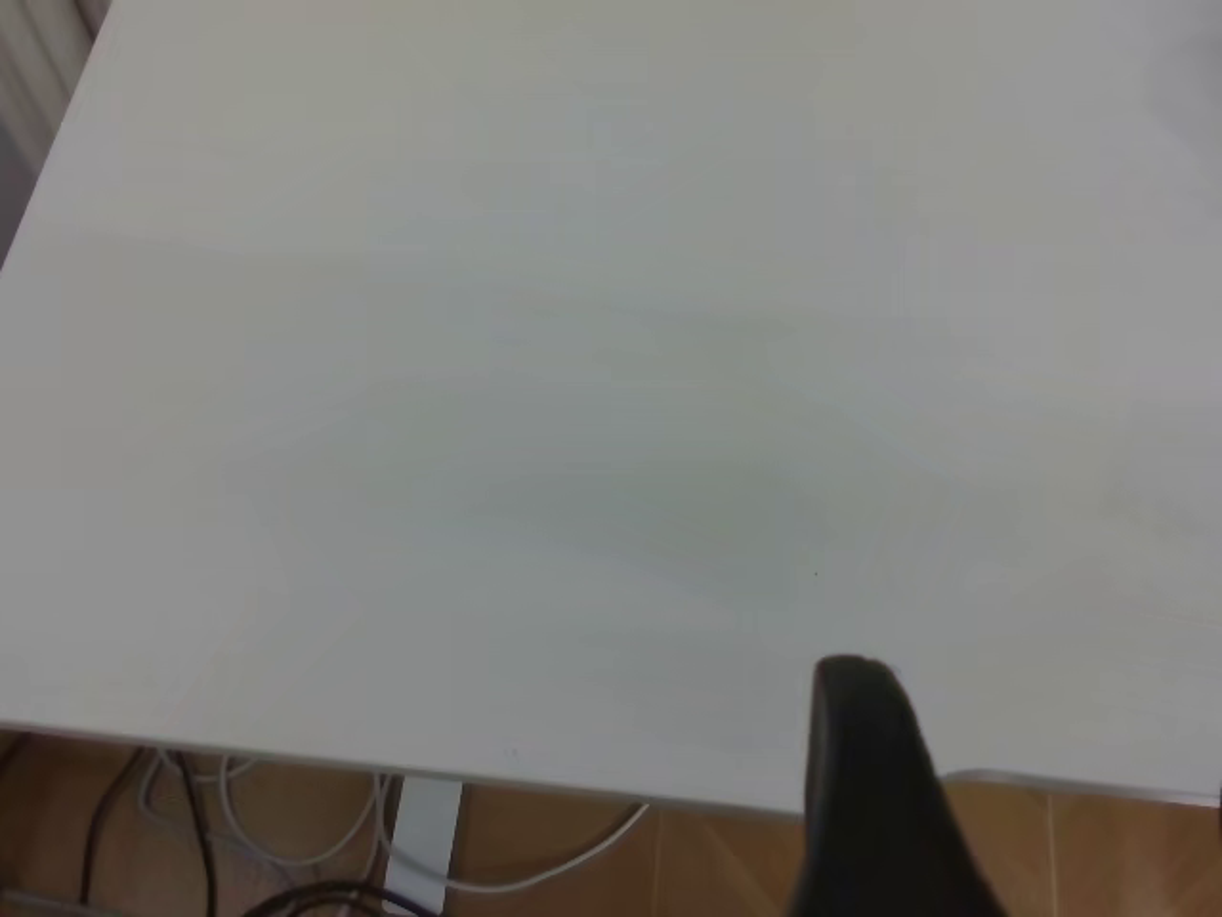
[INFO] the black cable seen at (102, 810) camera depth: 1.440 metres
